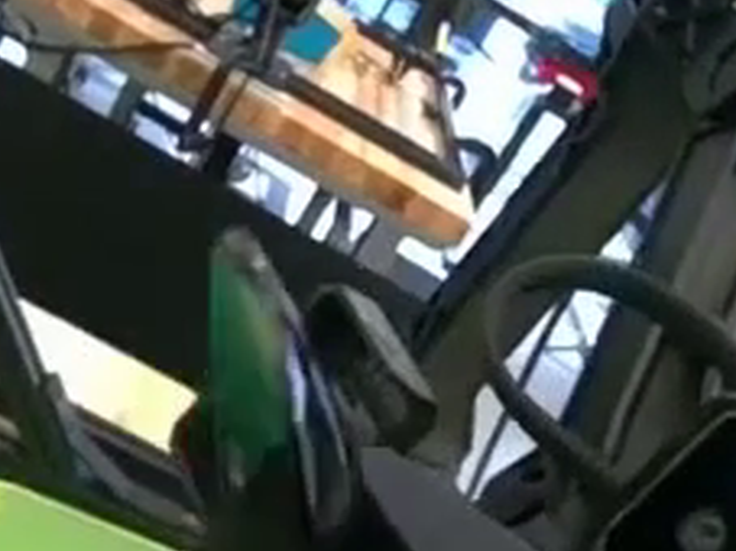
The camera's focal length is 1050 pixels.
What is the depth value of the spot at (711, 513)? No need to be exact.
approximately 7 inches

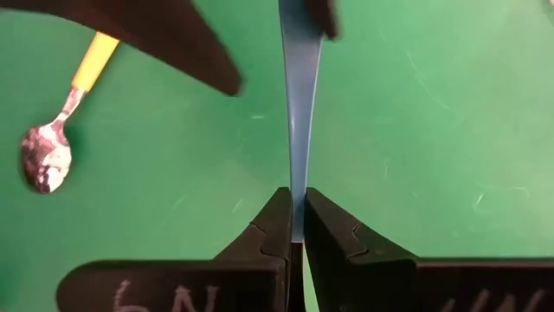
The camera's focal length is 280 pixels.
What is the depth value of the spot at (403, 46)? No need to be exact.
approximately 9 inches

